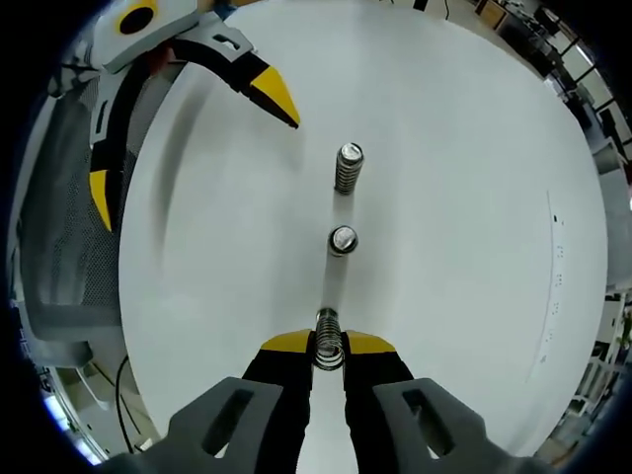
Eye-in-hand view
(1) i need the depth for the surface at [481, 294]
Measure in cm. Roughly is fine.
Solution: The depth is 15 cm.
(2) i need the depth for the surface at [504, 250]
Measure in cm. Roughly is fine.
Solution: It's roughly 16 cm from the lens.
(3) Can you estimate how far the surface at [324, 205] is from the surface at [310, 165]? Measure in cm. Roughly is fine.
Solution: Somewhere around 4 cm.
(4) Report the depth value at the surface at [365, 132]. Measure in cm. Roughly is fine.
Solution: It's 17 cm away.
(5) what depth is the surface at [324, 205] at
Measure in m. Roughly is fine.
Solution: It's 0.16 m away.
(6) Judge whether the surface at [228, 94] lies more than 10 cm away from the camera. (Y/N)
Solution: Y.
